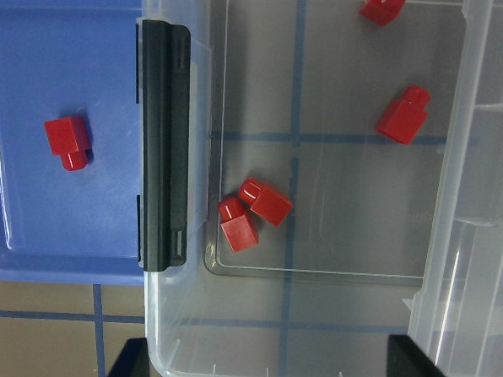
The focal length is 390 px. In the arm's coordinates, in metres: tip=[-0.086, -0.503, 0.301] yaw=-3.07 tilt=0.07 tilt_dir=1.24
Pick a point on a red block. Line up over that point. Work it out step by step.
Red block: pixel (67, 132)
Spot straight below the gripper: (255, 213)
Offset right in the image ≈ -0.200 m
Offset up in the image ≈ 0.091 m
Image right, in the arm's axes = (cos(yaw), sin(yaw)) = (cos(-3.07), sin(-3.07)) = (-0.997, -0.072)
Image up, in the arm's axes = (-sin(yaw), cos(yaw)) = (0.072, -0.997)
Move = offset right * image right + offset up * image up = -0.200 * (-0.997, -0.072) + 0.091 * (0.072, -0.997) = (0.206, -0.076) m
Goal = tip + move = (-0.086, -0.503) + (0.206, -0.076) = (0.120, -0.579) m
Distance to move = sqrt(0.206^2 + (-0.076)^2) = 0.220 m
Lined up before the move (within 0.02 m)? 0.220 >= 0.02, so no
